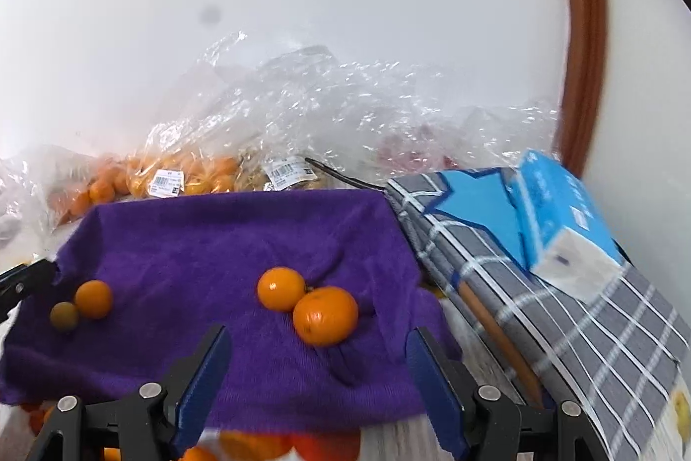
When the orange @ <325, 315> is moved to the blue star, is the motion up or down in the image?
up
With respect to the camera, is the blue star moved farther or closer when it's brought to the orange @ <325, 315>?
closer
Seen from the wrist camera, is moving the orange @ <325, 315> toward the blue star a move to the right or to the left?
right
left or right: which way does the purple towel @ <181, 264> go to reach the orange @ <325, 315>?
right
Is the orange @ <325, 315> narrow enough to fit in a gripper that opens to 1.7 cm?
no
